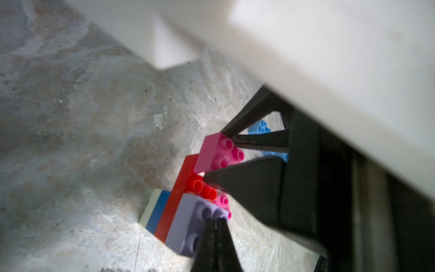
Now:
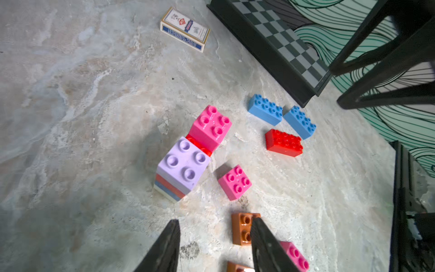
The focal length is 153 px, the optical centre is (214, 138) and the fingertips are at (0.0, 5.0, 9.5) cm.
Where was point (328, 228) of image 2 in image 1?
[273, 268]
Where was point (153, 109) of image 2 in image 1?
[155, 90]
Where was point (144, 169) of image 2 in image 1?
[120, 167]
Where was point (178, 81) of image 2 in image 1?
[193, 68]
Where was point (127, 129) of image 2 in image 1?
[113, 105]
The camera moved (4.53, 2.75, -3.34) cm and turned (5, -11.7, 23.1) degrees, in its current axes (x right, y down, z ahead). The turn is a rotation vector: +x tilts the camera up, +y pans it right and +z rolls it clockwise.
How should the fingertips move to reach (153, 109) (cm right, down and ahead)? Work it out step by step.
Match in image 1: (155, 90)
Lens distortion: small
Corrected for the turn = (155, 90) rotated by (-5, 11.7, -23.1) degrees = (178, 125)
Shift in x = 178 - 153 = 25 px
Pixels from centre = 178 - 214 = -36 px
Depth = (focal length · move right - pixels from centre · move ahead) / shift = (153 · 4.53 - (-36) · (-3.34)) / 25 = (693.09 - 120.24) / 25 = 572.85 / 25 = 22.9 cm
Right of the camera ≈ -9.2 cm
Down from the camera ≈ -4.1 cm
From the fingertips = (right, down, depth) - fingertips = (-9.2, -4.1, 22.9) - (0.0, 5.0, 9.5) = (-9.2, -9.1, 13.4) cm
Between the fingers? no
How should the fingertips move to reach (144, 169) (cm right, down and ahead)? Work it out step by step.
Match in image 1: (120, 167)
Lens distortion: small
Corrected for the turn = (120, 167) rotated by (-5, 11.7, -23.1) degrees = (176, 205)
Shift in y = 205 - 169 = 36 px
Pixels from centre = 205 - 138 = 67 px
Depth = (focal length · move down - pixels from centre · move ahead) / shift = (153 · 2.75 - 67 · (-3.34)) / 36 = (420.75 - (-223.78)) / 36 = 644.53 / 36 = 17.9 cm
Right of the camera = (x - centre x) · depth / focal length = (144 - 214) · 17.9 / 153 = -8.2 cm
Down from the camera = (y - centre y) · depth / focal length = (169 - 138) · 17.9 / 153 = 3.6 cm
From the fingertips = (right, down, depth) - fingertips = (-8.2, 3.6, 17.9) - (0.0, 5.0, 9.5) = (-8.2, -1.4, 8.4) cm
Between the fingers? no
